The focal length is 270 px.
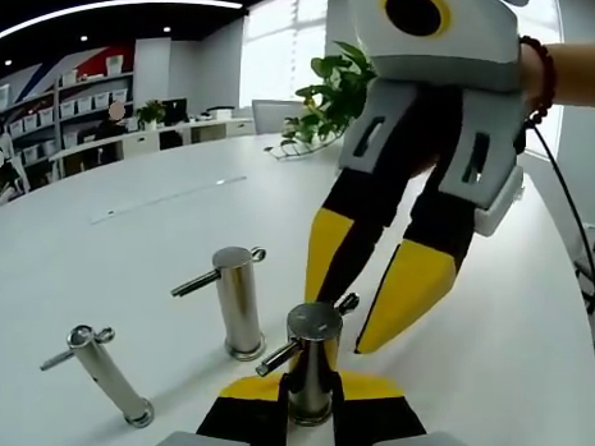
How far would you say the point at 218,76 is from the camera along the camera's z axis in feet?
14.422

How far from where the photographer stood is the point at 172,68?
173.67 inches

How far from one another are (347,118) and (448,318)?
24.04 inches

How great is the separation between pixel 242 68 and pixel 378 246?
14.960ft

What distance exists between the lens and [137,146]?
2.343 m

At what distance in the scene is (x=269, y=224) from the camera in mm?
316

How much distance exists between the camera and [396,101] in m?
0.118

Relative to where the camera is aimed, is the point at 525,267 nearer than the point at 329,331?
No

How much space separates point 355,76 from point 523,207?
0.571 metres

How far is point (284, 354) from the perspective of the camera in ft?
0.275

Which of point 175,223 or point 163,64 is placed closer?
point 175,223

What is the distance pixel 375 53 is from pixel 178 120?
12.555 ft

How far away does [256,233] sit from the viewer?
0.963ft

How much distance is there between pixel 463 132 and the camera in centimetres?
9.2

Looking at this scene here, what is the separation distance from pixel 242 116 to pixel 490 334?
172.73 inches

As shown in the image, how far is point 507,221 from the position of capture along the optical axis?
390 mm

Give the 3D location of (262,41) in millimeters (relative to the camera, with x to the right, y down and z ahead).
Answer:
(-534, -2790, 3436)

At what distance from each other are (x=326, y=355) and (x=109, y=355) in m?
0.089

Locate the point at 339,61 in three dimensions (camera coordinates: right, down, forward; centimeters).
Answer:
(11.6, -46.9, 67.6)

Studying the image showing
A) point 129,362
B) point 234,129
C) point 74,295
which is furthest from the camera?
point 234,129

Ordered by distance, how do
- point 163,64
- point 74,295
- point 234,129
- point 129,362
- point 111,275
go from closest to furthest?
point 129,362, point 74,295, point 111,275, point 234,129, point 163,64

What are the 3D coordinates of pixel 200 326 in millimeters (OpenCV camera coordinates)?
(-66, 68, 164)
